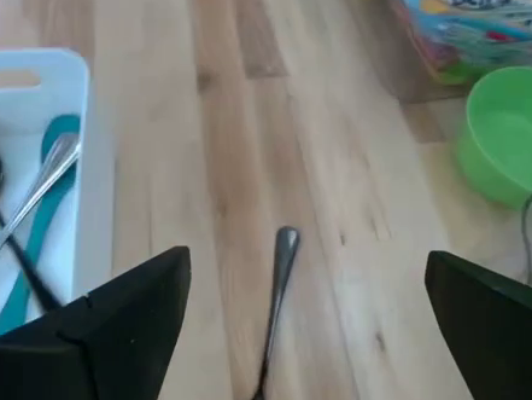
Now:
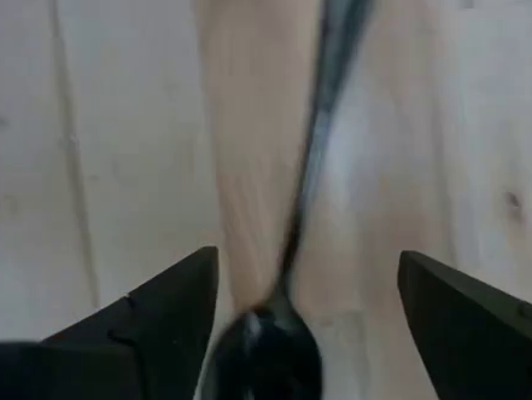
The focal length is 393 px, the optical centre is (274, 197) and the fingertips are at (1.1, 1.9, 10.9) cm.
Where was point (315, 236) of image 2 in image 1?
[276, 365]
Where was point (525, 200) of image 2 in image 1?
[385, 340]
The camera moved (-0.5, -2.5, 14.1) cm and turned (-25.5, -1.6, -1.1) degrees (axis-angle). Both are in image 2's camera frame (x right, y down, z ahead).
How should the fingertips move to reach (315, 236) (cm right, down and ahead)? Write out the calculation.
Match in image 1: (276, 365)
Lens distortion: small
Corrected for the turn = (276, 365) rotated by (25.5, 1.6, 1.1) degrees = (285, 181)
Parallax in y = 181 - 236 = -55 px
Pixels from centre = 181 - 197 = -16 px
Depth = (focal length · move down - pixels from centre · move ahead) / parallax = (393 · (-2.5) - (-16) · 14.1) / (-55) = (-982.5 - (-225.6)) / (-55) = -756.9 / (-55) = 13.8 cm
Right of the camera = (x - centre x) · depth / focal length = (315 - 274) · 13.8 / 393 = 1.4 cm
Down from the camera = (y - centre y) · depth / focal length = (236 - 197) · 13.8 / 393 = 1.4 cm
From the fingertips = (right, down, depth) - fingertips = (1.4, 1.4, 13.8) - (1.1, 1.9, 10.9) = (0.3, -0.5, 2.9) cm
Is that point where the fingertips would close? no
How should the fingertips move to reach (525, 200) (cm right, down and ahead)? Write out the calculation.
Match in image 1: (385, 340)
Lens distortion: small
Corrected for the turn = (385, 340) rotated by (25.5, 1.6, 1.1) degrees = (389, 162)
Parallax in x = 389 - 525 = -136 px
Pixels from centre = 389 - 274 = 115 px
Depth = (focal length · move right - pixels from centre · move ahead) / parallax = (393 · (-0.5) - 115 · 14.1) / (-136) = (-196.5 - 1621.5) / (-136) = -1818 / (-136) = 13.4 cm
Right of the camera = (x - centre x) · depth / focal length = (525 - 274) · 13.4 / 393 = 8.6 cm
Down from the camera = (y - centre y) · depth / focal length = (200 - 197) · 13.4 / 393 = 0.1 cm
From the fingertips = (right, down, depth) - fingertips = (8.6, 0.1, 13.4) - (1.1, 1.9, 10.9) = (7.5, -1.8, 2.5) cm
Is that point where the fingertips would close? no
